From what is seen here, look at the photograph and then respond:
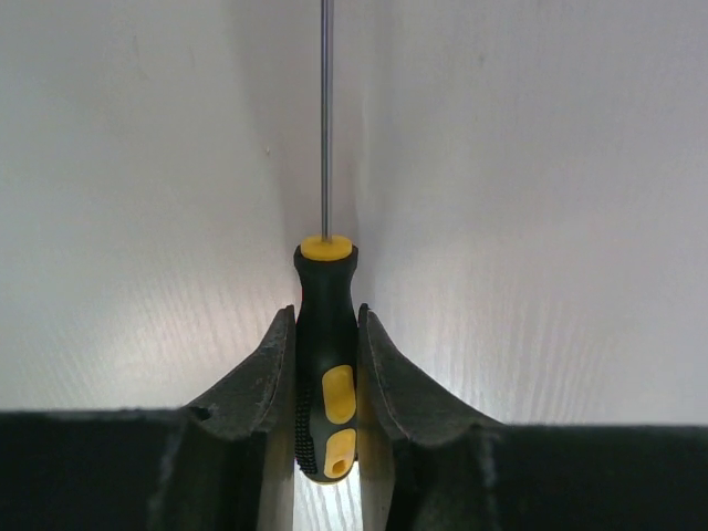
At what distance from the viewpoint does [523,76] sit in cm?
12.8

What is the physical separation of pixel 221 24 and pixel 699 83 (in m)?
0.127

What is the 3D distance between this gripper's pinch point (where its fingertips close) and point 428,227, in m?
0.042

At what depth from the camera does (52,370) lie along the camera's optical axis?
0.179m

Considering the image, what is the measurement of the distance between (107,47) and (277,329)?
0.088 metres

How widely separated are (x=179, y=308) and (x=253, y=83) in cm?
8.1

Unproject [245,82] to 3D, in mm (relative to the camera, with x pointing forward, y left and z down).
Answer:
(129, 30, -50)

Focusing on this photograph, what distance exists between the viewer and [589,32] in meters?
0.123

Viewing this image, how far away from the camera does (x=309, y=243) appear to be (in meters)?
0.133

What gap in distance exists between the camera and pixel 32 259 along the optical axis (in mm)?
155

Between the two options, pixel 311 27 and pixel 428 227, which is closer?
pixel 311 27

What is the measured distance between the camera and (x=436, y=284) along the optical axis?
0.524ft

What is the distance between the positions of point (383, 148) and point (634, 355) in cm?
11.9

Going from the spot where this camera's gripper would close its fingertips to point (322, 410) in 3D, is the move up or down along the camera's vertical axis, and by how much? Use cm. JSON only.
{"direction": "down", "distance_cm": 2.4}

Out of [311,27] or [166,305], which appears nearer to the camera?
[311,27]

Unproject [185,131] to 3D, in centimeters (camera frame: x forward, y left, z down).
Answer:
(13.5, 4.9, -3.9)

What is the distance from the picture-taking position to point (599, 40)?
124 millimetres

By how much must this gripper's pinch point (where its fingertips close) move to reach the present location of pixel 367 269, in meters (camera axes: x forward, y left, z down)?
(0.008, -0.012, -0.016)

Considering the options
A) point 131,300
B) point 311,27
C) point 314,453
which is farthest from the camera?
point 131,300

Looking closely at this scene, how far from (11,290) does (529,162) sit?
0.579 ft

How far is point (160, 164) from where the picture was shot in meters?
0.140

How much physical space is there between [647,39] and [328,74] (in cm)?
8.2

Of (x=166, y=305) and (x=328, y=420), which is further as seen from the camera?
(x=166, y=305)

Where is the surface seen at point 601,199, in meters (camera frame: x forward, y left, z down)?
(0.145, -0.074, -0.020)

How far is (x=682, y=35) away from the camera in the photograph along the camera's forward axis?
0.124 m

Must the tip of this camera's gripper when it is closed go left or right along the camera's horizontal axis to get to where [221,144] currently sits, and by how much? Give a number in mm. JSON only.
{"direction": "left", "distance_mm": 31}

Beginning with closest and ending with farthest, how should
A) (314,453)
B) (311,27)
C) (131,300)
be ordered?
(311,27)
(314,453)
(131,300)
